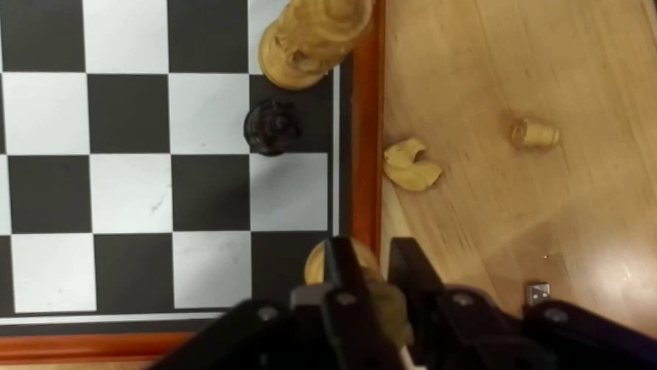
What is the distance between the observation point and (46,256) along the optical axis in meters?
0.26

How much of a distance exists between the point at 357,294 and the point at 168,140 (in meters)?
0.17

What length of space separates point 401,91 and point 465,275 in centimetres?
11.2

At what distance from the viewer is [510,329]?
4.73 inches

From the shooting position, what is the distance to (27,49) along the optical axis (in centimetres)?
25.2

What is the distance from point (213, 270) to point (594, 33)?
250mm

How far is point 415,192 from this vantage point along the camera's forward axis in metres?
0.31

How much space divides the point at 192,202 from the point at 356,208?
87mm

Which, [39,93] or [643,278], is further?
[643,278]

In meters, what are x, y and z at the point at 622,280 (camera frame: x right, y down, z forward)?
(0.174, 0.058, 0.338)

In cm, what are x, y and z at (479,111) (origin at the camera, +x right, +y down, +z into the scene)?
(8.4, -4.1, 31.5)

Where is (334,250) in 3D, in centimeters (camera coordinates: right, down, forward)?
(0.2, 1.9, 15.5)

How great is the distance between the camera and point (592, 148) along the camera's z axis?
329 mm

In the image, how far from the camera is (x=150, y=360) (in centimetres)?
27.6

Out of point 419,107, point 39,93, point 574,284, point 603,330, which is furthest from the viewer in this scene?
point 574,284

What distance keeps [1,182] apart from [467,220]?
0.818 ft

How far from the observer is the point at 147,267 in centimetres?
26.8

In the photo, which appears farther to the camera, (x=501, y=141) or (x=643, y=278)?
(x=643, y=278)

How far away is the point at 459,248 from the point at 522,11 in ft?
0.45

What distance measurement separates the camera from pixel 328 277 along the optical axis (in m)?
0.16

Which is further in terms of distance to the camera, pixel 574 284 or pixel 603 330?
pixel 574 284

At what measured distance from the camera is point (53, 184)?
0.845ft

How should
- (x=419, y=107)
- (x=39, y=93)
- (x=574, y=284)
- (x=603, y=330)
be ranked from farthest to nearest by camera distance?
(x=574, y=284), (x=419, y=107), (x=39, y=93), (x=603, y=330)
